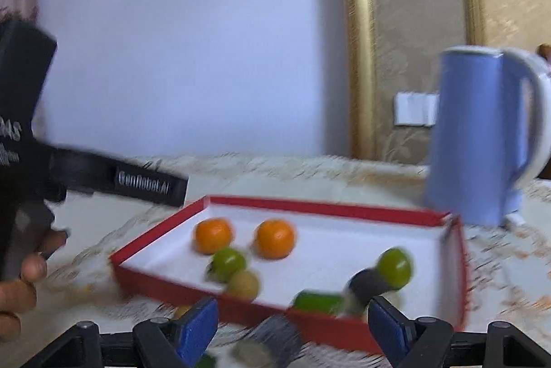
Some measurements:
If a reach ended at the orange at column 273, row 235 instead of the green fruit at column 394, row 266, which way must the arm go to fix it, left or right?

right

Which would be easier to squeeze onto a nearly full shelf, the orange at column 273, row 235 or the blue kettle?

the orange

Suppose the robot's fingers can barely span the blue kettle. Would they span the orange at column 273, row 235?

yes

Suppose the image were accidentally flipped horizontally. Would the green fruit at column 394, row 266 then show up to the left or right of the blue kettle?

right

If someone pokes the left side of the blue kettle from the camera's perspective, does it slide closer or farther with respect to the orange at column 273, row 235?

farther

